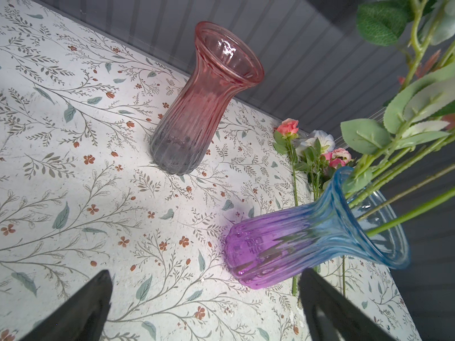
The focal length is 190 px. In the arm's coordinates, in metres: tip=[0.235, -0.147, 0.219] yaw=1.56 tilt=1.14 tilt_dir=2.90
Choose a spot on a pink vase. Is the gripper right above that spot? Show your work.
Pink vase: pixel (229, 70)
Spot straight below the gripper: (128, 304)
Error right in the image ~ 0.026 m
Error up in the image ~ 0.190 m
Image right, in the arm's axes = (cos(yaw), sin(yaw)) = (cos(1.56), sin(1.56)) = (0.011, 1.000)
Image up, in the arm's axes = (-sin(yaw), cos(yaw)) = (-1.000, 0.011)
Move = error right * image right + error up * image up = 0.026 * (0.011, 1.000) + 0.190 * (-1.000, 0.011) = (-0.190, 0.028) m
Target = tip + move = (0.235, -0.147) + (-0.190, 0.028) = (0.045, -0.119) m
Distance to move = sqrt((-0.190)**2 + 0.028**2) = 0.192 m
Lined up (within 0.02 m)? 0.192 >= 0.02, so no
